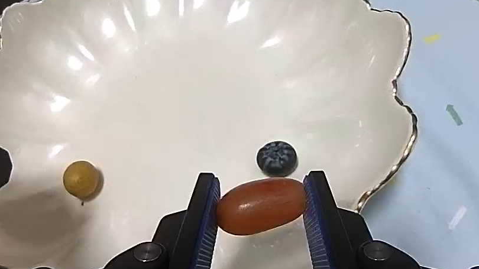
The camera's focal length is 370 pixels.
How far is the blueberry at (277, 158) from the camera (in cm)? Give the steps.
Real size ≈ 2.2 cm
Edges: (256, 160), (297, 158)
Size in pixels = √((297 − 256)² + (160 − 158)²) = 41 px
Depth = focal length × real size ÷ size in pixels = 370 × 2.2 ÷ 41 = 19.9 cm
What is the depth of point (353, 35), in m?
0.207
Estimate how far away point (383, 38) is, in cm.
18.5
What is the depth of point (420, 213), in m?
0.181
